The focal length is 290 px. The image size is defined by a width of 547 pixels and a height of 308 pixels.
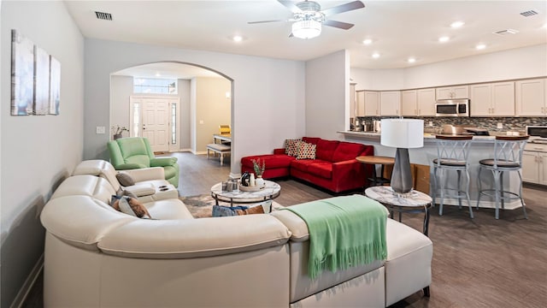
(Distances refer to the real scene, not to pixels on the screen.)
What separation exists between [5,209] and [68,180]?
633mm

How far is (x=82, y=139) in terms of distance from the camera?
494 centimetres

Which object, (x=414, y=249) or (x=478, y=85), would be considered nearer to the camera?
(x=414, y=249)

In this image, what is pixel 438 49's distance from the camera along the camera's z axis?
5945mm

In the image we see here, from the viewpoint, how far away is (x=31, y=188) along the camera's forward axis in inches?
89.8

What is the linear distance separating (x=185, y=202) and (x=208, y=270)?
355 cm

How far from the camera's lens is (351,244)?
1636 mm

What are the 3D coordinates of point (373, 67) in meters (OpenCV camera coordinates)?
(2.72, -2.37, 8.05)

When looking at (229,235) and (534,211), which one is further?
(534,211)

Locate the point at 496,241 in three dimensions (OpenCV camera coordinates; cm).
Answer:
(243, 96, 322)

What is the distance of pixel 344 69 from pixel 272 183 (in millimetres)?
3243

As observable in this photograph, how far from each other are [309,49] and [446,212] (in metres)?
3.82

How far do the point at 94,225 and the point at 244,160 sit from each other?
16.5ft

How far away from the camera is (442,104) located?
717 cm

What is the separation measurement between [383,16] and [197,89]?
7686 millimetres

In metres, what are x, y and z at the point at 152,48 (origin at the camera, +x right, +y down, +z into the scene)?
(-2.27, -1.98, 5.53)

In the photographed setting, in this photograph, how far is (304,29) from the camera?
335 cm

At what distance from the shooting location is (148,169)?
423cm

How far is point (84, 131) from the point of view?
5.05 meters

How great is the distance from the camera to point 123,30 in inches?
181

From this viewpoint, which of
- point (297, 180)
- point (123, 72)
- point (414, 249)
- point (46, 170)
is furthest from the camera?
point (123, 72)

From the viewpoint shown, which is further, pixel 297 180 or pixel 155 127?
pixel 155 127

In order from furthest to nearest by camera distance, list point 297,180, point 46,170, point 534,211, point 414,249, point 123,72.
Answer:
point 123,72 > point 297,180 > point 534,211 > point 46,170 > point 414,249
